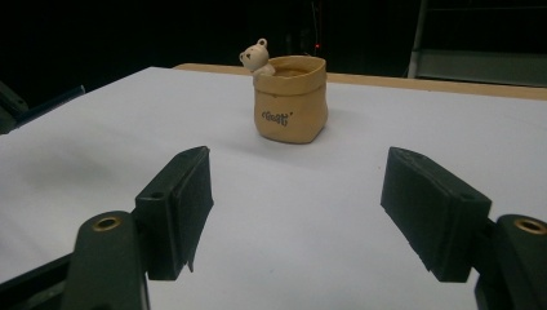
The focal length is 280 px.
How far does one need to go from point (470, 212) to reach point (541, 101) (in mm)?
365

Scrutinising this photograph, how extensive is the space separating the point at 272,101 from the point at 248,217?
4.79 inches

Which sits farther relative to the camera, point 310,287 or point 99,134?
point 99,134

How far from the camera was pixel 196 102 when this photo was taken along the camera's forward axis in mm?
453

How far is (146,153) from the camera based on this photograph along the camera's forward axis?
1.109 ft

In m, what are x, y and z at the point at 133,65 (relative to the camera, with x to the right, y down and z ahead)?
(-0.454, -0.291, 0.908)

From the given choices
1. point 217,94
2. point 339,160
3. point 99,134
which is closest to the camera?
point 339,160

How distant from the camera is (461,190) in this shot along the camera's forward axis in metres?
0.071

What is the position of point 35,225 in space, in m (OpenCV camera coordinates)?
(-0.217, 0.065, 0.255)

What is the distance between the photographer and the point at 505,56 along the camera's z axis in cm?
125.1

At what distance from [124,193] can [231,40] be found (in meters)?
1.171

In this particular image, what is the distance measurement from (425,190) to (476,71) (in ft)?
5.362

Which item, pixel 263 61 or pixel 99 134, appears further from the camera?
pixel 99 134

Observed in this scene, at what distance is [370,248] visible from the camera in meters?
0.190

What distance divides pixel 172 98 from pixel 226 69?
8.38 inches

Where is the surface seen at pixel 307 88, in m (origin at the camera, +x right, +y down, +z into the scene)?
(0.034, -0.064, 0.272)

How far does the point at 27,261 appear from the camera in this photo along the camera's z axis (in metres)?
0.220

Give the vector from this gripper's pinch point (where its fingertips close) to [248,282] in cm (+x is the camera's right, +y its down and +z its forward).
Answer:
(-2.5, 7.6, 6.9)

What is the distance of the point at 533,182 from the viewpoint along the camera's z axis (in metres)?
0.217

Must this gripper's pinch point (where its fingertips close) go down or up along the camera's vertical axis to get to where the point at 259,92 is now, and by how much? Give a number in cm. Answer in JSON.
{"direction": "up", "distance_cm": 7.2}

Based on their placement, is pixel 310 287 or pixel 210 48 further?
pixel 210 48

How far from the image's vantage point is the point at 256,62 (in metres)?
0.277

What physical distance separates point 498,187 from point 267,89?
213 mm

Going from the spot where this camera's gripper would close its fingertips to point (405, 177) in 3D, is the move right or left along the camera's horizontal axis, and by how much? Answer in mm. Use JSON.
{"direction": "right", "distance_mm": 33}

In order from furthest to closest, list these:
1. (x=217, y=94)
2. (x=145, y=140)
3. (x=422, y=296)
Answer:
(x=217, y=94) → (x=145, y=140) → (x=422, y=296)

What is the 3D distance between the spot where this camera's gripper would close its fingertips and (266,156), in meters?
0.186

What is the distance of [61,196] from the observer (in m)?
0.286
